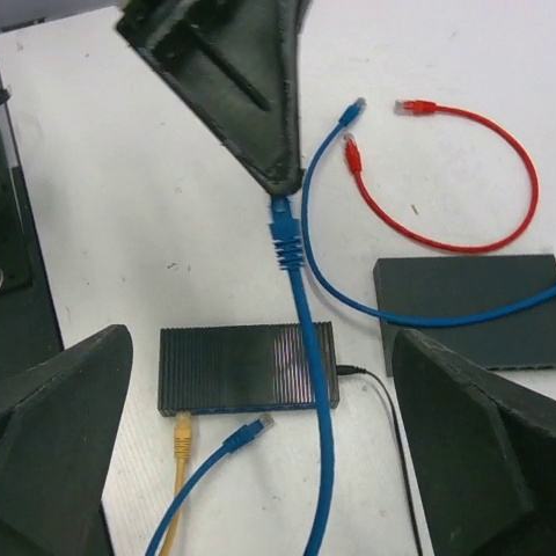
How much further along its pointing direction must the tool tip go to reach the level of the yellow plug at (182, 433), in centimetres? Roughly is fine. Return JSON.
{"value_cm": 7}
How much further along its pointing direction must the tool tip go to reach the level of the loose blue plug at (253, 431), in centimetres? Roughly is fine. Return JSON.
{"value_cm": 8}
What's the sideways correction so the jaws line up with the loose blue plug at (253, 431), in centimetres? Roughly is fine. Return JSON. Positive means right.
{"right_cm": -1}
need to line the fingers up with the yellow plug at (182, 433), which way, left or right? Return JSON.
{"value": "left"}
